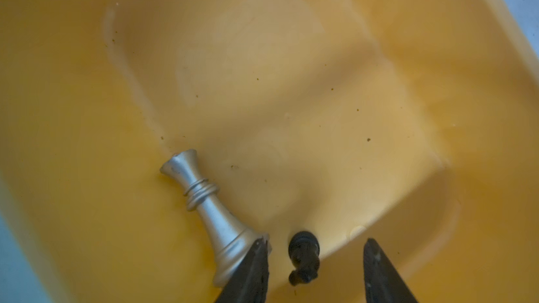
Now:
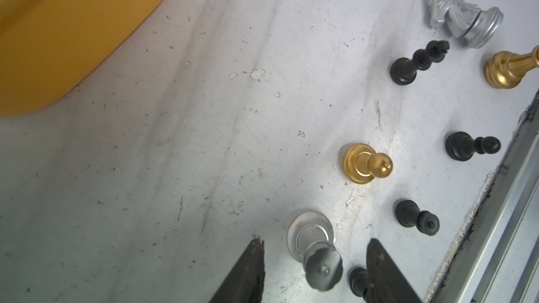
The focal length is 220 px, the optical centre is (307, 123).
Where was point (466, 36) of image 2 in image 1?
out of view
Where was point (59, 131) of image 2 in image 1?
out of view
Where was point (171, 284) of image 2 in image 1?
out of view
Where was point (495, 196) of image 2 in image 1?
out of view
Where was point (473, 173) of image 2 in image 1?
out of view
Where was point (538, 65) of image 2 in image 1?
out of view
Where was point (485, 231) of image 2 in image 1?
out of view
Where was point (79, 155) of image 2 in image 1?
out of view
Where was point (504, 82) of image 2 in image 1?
out of view
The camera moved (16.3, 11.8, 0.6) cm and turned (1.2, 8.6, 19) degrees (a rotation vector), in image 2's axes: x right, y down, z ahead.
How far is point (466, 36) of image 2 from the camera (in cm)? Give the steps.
Match in image 1: out of view, so can't triangulate
Estimated depth ~ 17.0 cm
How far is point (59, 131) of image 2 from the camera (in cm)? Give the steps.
Match in image 1: out of view, so can't triangulate
Estimated depth ~ 12.0 cm
